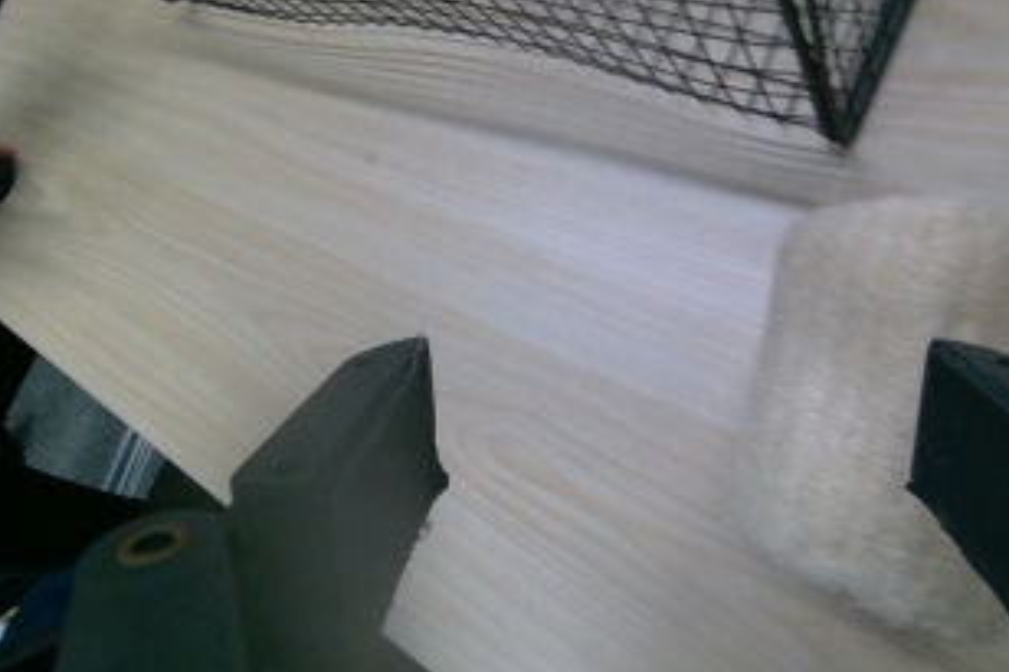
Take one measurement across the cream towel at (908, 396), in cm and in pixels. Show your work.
Actual size ≈ 7.9 cm
Edge pixels: (846, 592), (968, 208)
Apparent size = √((968 − 846)² + (592 − 208)²) = 403 px
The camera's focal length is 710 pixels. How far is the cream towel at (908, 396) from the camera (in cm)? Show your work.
Distance = focal length × actual size ÷ apparent size = 710 × 7.9 ÷ 403 = 13.9 cm
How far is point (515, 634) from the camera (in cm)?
22.0
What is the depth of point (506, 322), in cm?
24.6
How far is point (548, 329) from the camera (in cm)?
23.8
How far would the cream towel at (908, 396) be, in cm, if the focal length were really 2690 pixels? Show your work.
Distance = focal length × actual size ÷ apparent size = 2690 × 7.9 ÷ 403 = 52.7 cm
